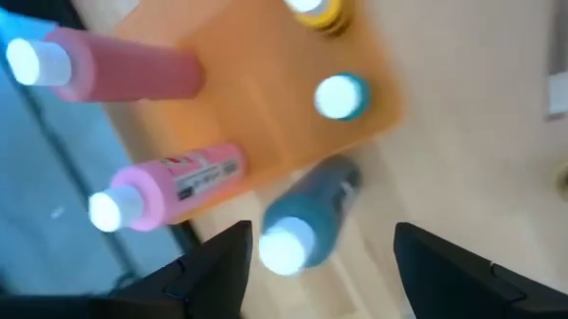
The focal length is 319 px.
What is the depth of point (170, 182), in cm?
23.4
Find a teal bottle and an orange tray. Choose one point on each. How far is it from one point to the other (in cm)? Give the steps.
Teal bottle: pixel (305, 221), depth ≈ 18.2 cm
Orange tray: pixel (272, 109), depth ≈ 32.4 cm
Gap in the image plane ≈ 10.0 cm
Depth gap = 32.4 - 18.2 = 14.2 cm
Total distance = √(gap in the image plane² + depth gap²) = √(10.0² + 14.2²) = 17.4 cm
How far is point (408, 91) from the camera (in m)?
0.280
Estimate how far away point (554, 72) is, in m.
0.244
